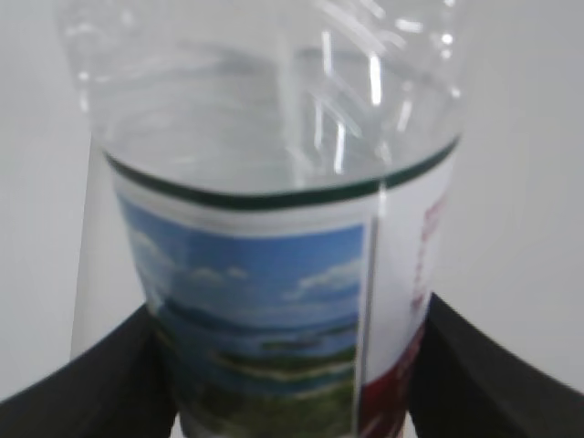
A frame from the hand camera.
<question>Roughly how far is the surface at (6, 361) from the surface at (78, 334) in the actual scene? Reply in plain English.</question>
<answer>Going straight from the surface at (6, 361) to the surface at (78, 334) covers 5.5 centimeters.</answer>
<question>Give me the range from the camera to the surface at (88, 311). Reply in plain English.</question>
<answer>The scene depth at the surface at (88, 311) is 39.0 centimeters.</answer>
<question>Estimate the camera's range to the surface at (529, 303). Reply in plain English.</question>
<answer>The surface at (529, 303) has a depth from the camera of 27.4 centimeters.</answer>
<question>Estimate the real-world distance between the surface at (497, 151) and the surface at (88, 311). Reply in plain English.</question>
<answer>The real-world distance between the surface at (497, 151) and the surface at (88, 311) is approximately 34.9 centimeters.</answer>
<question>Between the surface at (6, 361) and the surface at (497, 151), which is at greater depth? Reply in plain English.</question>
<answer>Of the surface at (6, 361) and the surface at (497, 151), the one farther from the camera is the surface at (6, 361).</answer>
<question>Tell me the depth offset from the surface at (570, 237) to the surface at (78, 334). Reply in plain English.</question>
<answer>Depth-wise, the surface at (78, 334) exceeds the surface at (570, 237) by 11.9 centimeters.</answer>
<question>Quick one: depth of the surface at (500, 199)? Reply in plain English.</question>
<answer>Looking through the camera, the surface at (500, 199) is about 28.3 centimeters away.</answer>
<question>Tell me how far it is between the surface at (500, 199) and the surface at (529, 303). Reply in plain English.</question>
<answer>The estimated distance from the surface at (529, 303) to the surface at (500, 199) is 6.5 centimeters.</answer>
